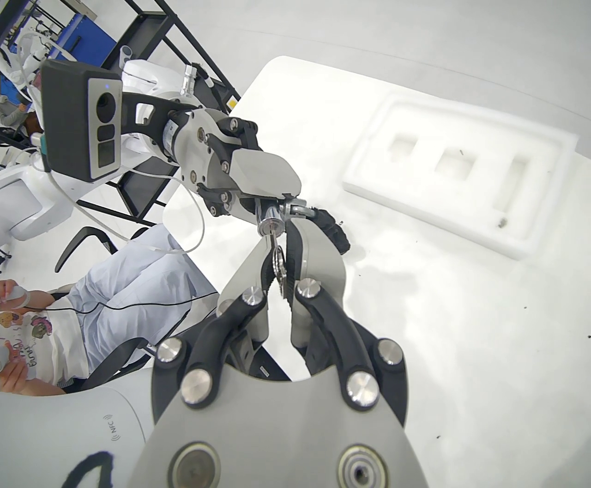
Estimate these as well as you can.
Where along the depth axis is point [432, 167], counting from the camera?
Point [432, 167] sits about 36.8 cm away.
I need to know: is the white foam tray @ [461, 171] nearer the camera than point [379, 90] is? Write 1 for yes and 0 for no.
1
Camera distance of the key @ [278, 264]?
It's about 11.1 cm away.
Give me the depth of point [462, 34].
The camera is 102.6 cm from point [462, 34].
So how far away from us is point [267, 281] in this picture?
Somewhere near 10.4 cm.
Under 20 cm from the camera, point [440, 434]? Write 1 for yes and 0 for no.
0
